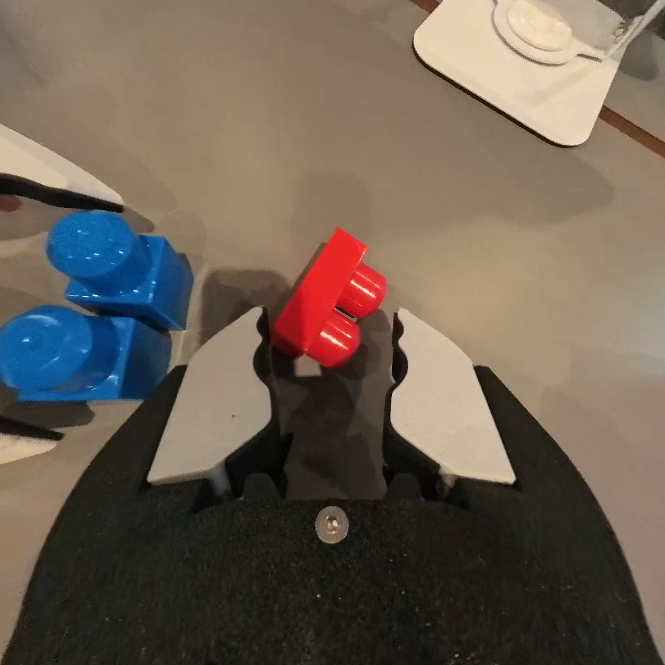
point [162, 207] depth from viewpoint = 16cm
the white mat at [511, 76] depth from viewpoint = 24cm
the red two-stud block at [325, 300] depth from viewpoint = 13cm
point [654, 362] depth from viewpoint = 19cm
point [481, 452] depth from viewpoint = 6cm
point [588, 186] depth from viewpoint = 22cm
